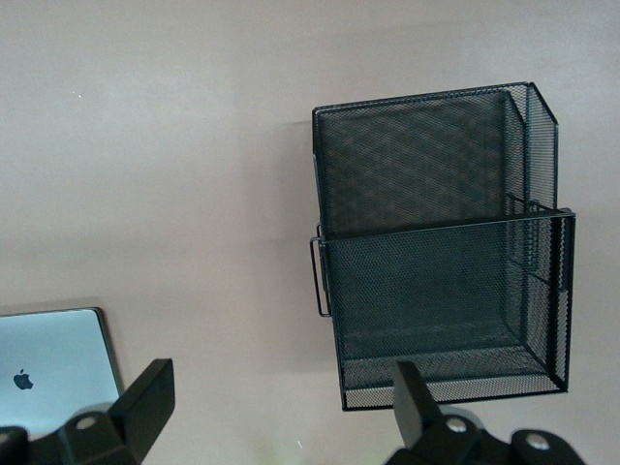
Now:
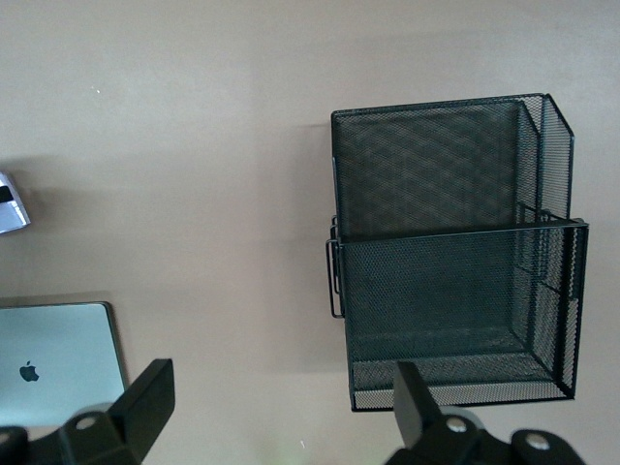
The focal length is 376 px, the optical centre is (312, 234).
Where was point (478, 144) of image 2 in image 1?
[464, 136]
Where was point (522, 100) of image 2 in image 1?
[507, 89]
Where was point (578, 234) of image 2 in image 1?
[566, 224]
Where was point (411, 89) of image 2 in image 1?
[394, 83]
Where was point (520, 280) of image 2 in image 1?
[512, 273]
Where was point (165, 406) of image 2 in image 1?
on the gripper
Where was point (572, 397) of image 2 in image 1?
[565, 390]
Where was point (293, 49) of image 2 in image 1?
[273, 47]
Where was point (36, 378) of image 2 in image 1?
[30, 386]
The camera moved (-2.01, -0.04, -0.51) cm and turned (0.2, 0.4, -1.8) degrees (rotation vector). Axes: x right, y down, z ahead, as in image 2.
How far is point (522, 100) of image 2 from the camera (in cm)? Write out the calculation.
Same point in image 1: (507, 89)
Lens distortion: small
With the camera's turn undone = (507, 89) rotated by (-0.2, -0.4, 1.8) degrees = (508, 97)
Disparity in x = 508 - 522 = -14 px
Pixels from centre = 508 - 312 = 196 px
Depth = (focal length * move right - pixels from centre * move ahead) / disparity = (376 * (-2.01) - 196 * (-0.51)) / (-14) = (-755.76 - (-99.96)) / (-14) = -655.8 / (-14) = 46.8 cm
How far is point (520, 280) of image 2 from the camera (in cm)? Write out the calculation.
Same point in image 1: (512, 273)
Lens distortion: small
With the camera's turn undone = (512, 273) rotated by (-0.2, -0.4, 1.8) degrees = (507, 280)
Disparity in x = 507 - 520 = -13 px
Pixels from centre = 507 - 312 = 195 px
Depth = (focal length * move right - pixels from centre * move ahead) / disparity = (376 * (-2.01) - 195 * (-0.51)) / (-13) = (-755.76 - (-99.45)) / (-13) = -656.31 / (-13) = 50.5 cm
